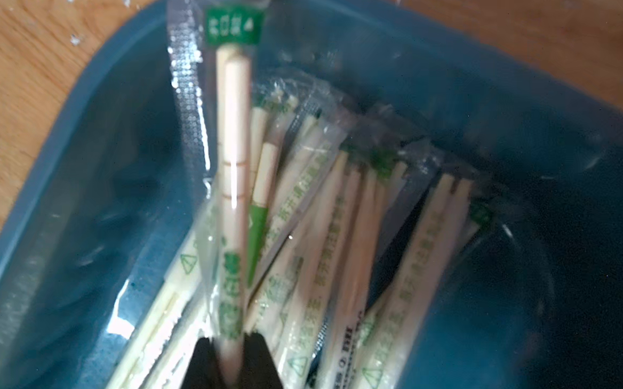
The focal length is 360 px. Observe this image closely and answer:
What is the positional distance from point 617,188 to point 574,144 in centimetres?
1.6

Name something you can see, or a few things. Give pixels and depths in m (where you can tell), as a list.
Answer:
- storage box (61,226): 0.090 m
- paired disposable chopsticks (234,149)

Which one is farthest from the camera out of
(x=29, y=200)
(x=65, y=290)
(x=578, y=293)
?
(x=578, y=293)

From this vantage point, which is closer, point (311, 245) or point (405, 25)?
point (405, 25)

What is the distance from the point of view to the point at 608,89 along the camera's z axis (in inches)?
5.79

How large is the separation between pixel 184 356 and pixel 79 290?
0.046m

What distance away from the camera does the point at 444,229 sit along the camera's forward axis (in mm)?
136

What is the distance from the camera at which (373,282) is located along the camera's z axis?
13.9 centimetres

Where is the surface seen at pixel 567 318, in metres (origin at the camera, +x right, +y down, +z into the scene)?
(0.077, 0.035, 0.139)

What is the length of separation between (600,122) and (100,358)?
0.561 feet

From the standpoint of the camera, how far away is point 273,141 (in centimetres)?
12.8

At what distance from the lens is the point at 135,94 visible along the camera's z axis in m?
0.086

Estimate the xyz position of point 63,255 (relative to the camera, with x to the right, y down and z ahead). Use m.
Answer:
(-0.076, 0.018, 0.098)

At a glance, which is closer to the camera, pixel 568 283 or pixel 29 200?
pixel 29 200

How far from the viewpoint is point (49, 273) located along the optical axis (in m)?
0.096

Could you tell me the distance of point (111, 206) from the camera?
0.111m

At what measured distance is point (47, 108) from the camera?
0.137m

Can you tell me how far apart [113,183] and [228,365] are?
2.48 inches
